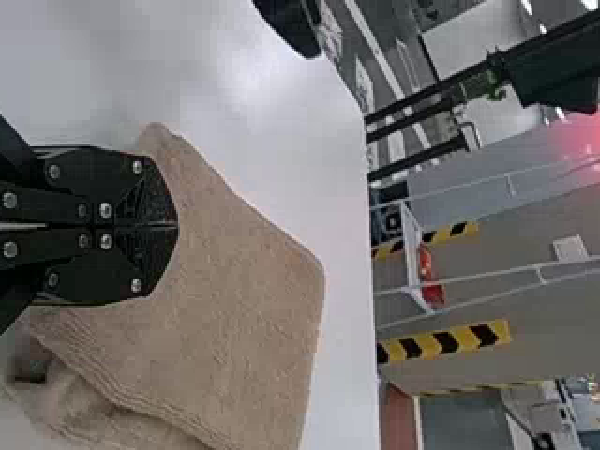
camera range to pixel 197,96: 0.37 meters.
pixel 512,209 z distance from camera: 2.20 meters.
est. distance pixel 582,239 to pixel 197,96: 2.11 meters.
depth of pixel 332,197: 0.56 meters.
camera-to-pixel 23,81 distance: 0.24 meters.
estimated depth of pixel 529,222: 2.10 meters.
pixel 587,231 depth: 1.90 meters.
pixel 582,239 camera depth: 1.90 meters.
